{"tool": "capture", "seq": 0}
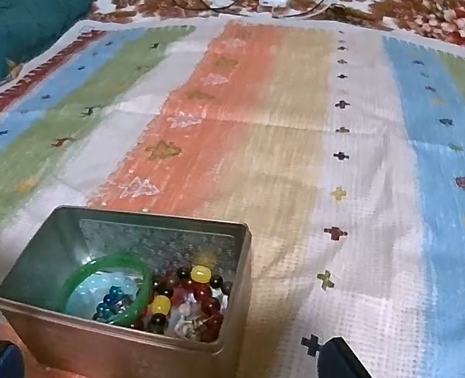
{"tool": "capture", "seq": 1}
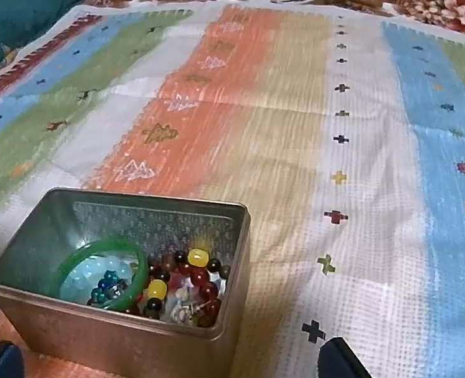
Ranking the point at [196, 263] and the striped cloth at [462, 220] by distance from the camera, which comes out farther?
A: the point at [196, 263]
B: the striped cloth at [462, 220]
B
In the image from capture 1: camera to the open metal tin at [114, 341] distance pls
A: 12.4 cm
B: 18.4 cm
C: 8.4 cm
B
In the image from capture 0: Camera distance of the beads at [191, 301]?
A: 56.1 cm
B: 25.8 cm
B
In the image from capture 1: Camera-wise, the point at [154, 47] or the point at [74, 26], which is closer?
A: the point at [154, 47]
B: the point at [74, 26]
A
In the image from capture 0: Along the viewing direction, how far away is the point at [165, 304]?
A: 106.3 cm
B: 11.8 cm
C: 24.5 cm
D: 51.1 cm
C
